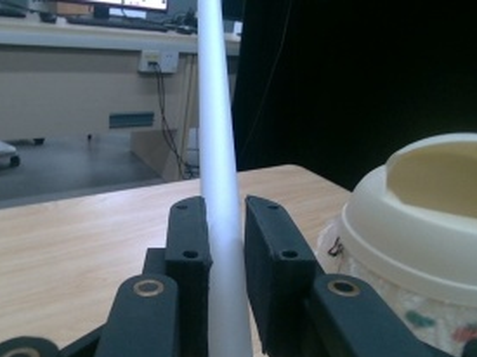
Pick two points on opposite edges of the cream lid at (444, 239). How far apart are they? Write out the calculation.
Physical span: about 10.6 cm
Edges: (433, 297), (466, 134)
Apparent span = sqrt((466 - 433)^2 + (297 - 134)^2) = 166 px
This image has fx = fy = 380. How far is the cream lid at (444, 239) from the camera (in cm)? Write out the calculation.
Depth = focal length * physical span / apparent span = 380 * 10.6 / 166 = 24.3 cm
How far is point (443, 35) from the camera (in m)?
1.004
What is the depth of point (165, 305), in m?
0.065
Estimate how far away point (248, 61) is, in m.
1.400
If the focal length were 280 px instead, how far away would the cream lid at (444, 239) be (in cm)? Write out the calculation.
Depth = focal length * physical span / apparent span = 280 * 10.6 / 166 = 17.9 cm
